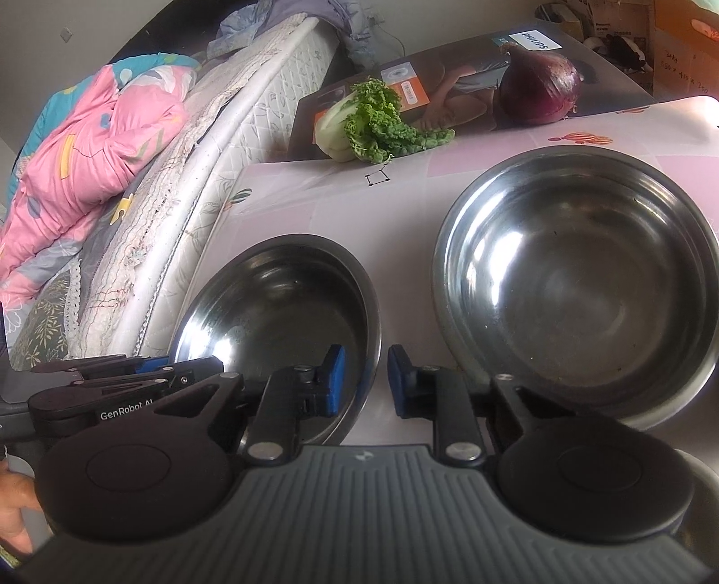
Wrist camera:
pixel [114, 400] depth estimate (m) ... 0.128
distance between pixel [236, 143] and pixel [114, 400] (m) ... 0.569
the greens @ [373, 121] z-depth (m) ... 0.332
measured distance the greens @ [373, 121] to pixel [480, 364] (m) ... 0.282
